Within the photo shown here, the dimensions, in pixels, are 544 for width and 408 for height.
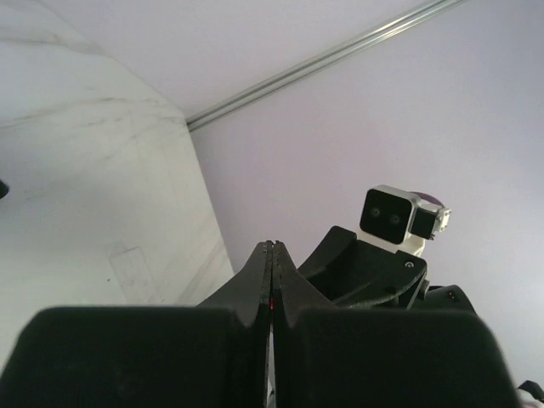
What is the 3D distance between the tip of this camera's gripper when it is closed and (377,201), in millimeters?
161

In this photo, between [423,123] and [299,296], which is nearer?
[299,296]

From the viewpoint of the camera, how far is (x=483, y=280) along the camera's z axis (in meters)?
0.743

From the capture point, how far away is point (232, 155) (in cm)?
87.4

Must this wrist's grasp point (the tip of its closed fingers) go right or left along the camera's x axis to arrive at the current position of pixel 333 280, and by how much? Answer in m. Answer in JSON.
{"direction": "right", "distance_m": 0.049}

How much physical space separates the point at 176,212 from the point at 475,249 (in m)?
0.660

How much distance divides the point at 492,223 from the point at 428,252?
0.153 m

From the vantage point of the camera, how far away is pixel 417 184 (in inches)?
30.82

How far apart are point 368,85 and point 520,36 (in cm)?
34.8

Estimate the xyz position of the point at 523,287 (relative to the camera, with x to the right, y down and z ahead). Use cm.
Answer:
(55.5, 18.2, 72.8)

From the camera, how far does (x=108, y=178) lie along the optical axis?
1.536 feet

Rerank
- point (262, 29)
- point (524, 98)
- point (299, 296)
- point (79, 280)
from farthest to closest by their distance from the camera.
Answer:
point (524, 98) > point (262, 29) > point (79, 280) > point (299, 296)

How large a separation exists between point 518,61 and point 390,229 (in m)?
0.753

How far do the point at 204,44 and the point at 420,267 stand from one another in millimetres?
622

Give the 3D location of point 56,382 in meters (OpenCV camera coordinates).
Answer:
(-0.020, 0.016, 0.030)

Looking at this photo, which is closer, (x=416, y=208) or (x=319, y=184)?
(x=416, y=208)

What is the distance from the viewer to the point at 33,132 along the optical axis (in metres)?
0.371

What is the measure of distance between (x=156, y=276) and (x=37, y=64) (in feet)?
1.045

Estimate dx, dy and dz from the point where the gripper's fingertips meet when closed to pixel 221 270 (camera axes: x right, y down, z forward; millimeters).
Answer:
(-102, 121, 562)

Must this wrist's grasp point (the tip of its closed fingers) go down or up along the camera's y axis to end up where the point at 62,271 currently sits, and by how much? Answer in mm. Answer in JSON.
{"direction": "down", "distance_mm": 50}

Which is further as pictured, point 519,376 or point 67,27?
point 519,376

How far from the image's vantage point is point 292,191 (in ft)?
2.732

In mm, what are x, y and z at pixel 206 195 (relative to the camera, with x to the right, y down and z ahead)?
(-156, -25, 801)

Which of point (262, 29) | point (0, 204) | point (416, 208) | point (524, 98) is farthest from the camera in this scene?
point (524, 98)

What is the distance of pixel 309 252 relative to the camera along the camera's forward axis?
2.665 feet

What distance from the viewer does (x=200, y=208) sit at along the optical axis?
0.731 m

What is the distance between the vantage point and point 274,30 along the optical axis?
702mm
